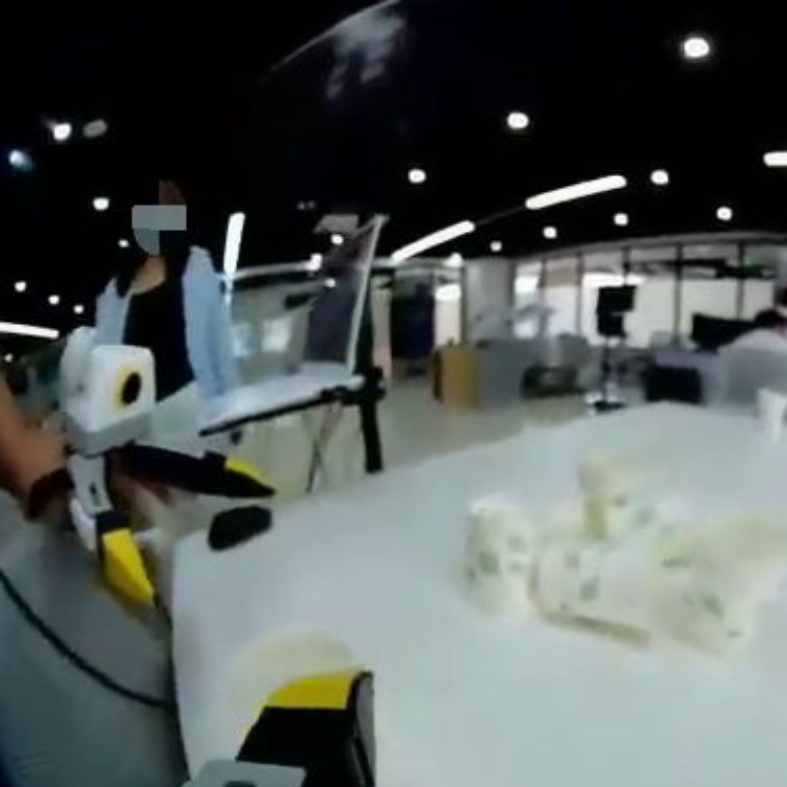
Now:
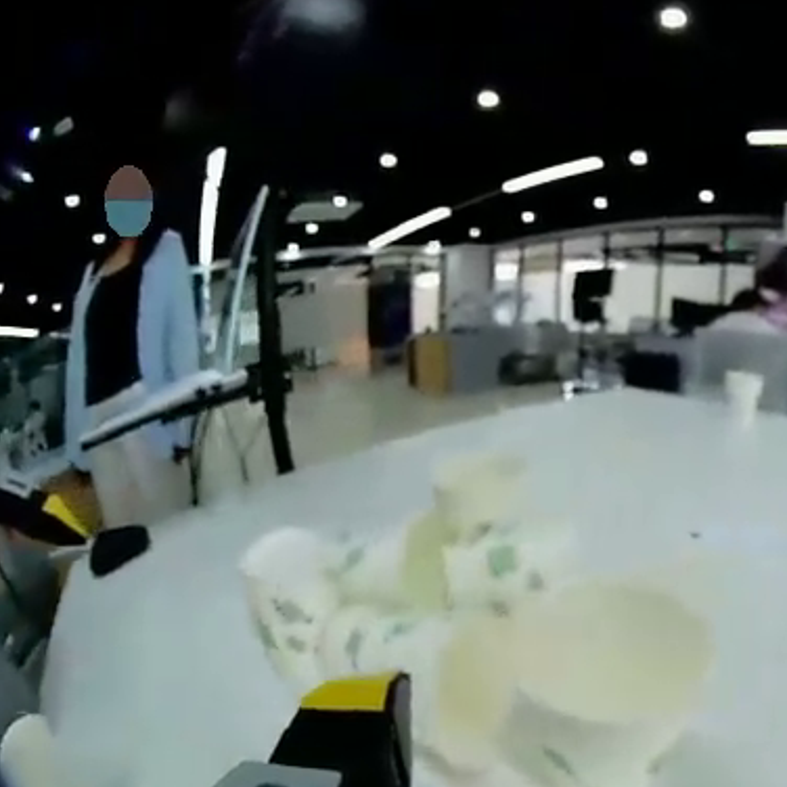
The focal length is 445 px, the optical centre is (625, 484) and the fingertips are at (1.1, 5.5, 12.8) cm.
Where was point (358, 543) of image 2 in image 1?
[539, 507]
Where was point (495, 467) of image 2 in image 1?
[624, 459]
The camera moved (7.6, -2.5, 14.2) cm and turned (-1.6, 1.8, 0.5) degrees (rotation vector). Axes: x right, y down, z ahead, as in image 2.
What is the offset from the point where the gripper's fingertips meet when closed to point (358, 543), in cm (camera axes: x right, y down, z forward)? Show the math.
Match in image 1: (539, 507)
Lens distortion: too large to triangulate
Depth: about 23.4 cm
Right of the camera: about -16.3 cm
Down from the camera: about 3.6 cm
Offset = (right, down, depth) - fingertips = (-16.3, 3.6, 23.4) - (1.1, 5.5, 12.8) = (-17.4, -1.9, 10.6) cm
Would the fingertips close on that exact spot? no
